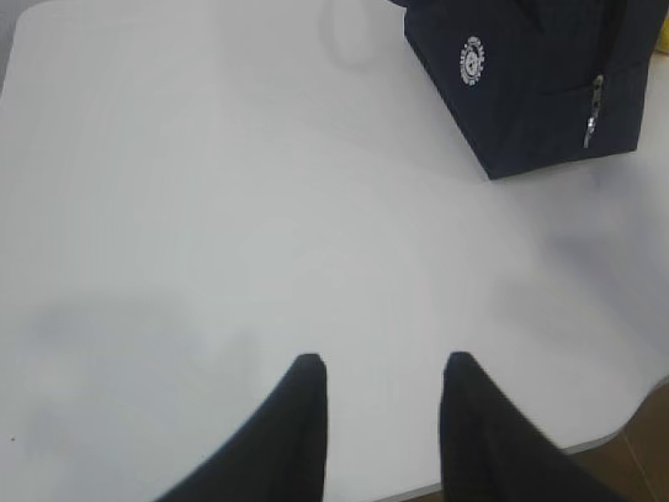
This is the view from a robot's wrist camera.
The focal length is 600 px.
Q: Before grasping the lunch bag at (539, 61), what lateral and vertical alignment move is needed?
A: 10.1 cm to the right and 3.8 cm up to line up with the lunch bag at (539, 61).
Q: Tell me how much farther the gripper must advance to line up with the lunch bag at (539, 61).
A: 29.7 cm more.
